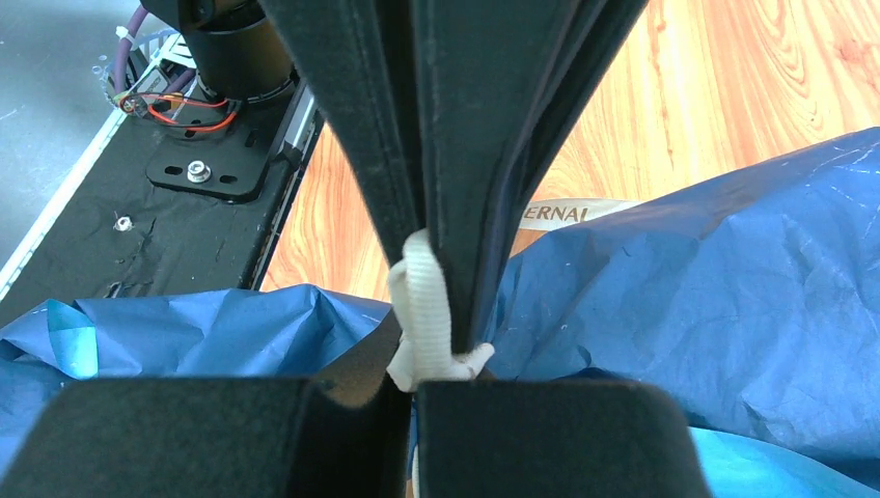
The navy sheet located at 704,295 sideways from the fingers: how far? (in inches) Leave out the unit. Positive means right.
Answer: 4.1
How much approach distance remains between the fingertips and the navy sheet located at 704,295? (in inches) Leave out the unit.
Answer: 0.4
